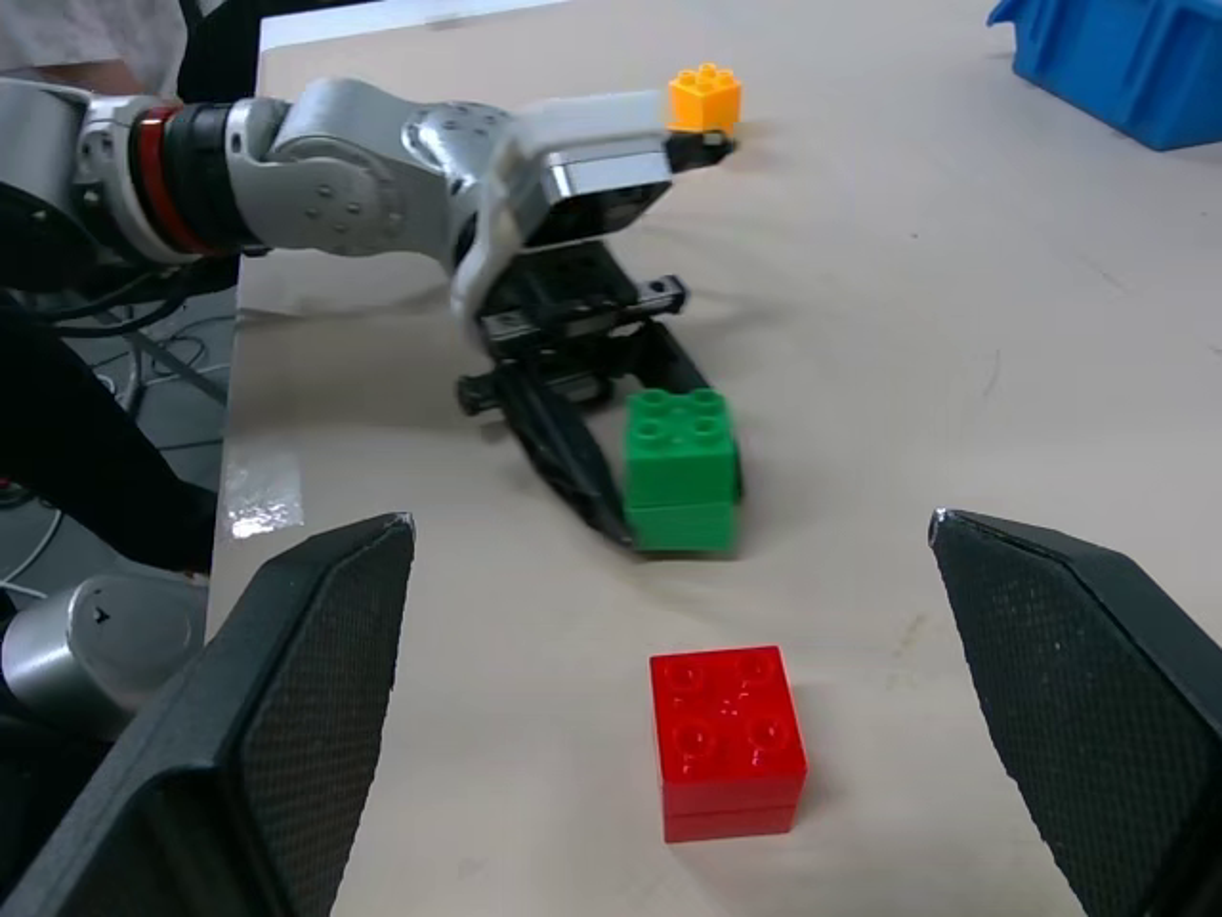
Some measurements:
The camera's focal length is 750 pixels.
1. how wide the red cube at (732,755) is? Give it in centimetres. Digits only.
3.0
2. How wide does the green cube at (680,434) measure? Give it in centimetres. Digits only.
3.0
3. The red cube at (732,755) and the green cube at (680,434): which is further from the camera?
green cube
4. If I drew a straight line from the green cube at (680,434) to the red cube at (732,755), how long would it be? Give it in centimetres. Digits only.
9.0
